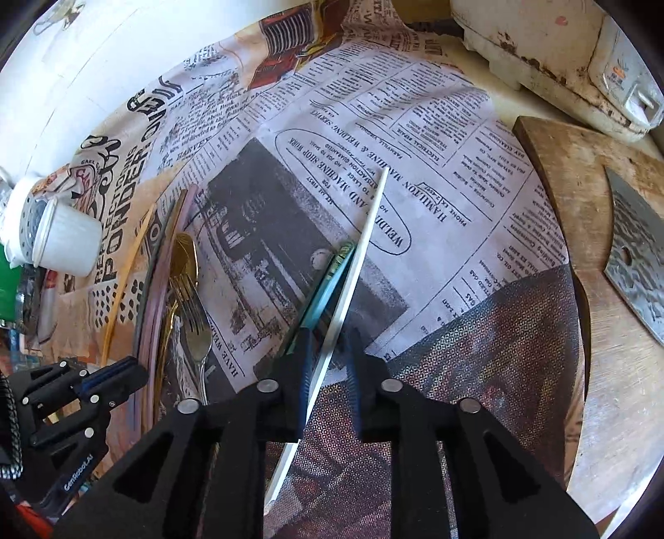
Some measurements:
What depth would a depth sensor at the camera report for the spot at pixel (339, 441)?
Approximately 11.5 cm
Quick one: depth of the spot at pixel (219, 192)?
Approximately 17.8 cm
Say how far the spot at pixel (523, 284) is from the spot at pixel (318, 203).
Approximately 12.5 cm
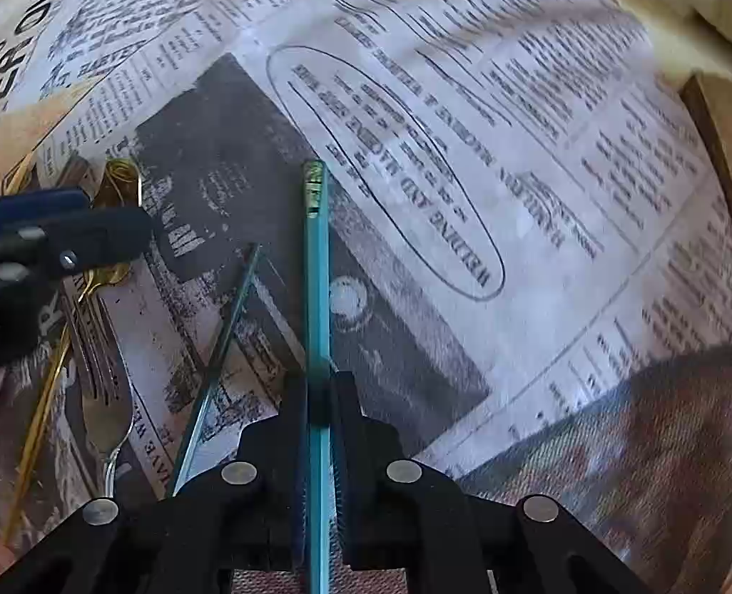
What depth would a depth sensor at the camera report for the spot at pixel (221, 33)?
Approximately 17.3 cm
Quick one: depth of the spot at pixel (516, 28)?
Approximately 15.2 cm
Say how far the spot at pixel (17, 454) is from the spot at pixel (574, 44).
Approximately 29.2 cm
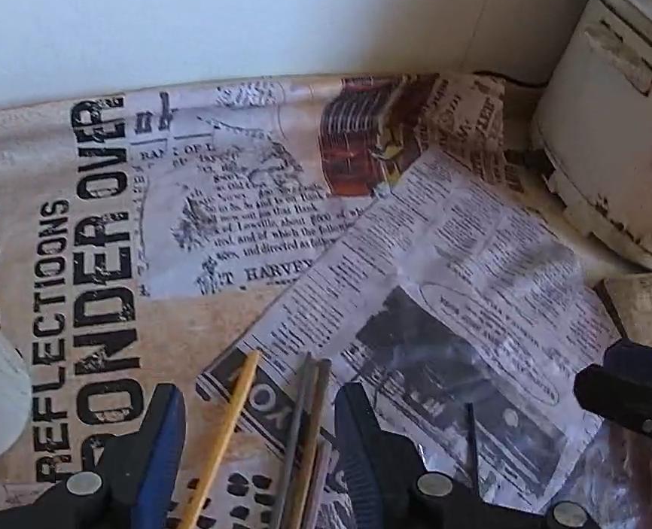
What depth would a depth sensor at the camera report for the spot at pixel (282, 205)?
Approximately 34.9 cm
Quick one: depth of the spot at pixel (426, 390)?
Approximately 28.4 cm
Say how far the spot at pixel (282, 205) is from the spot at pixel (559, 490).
Approximately 29.1 cm
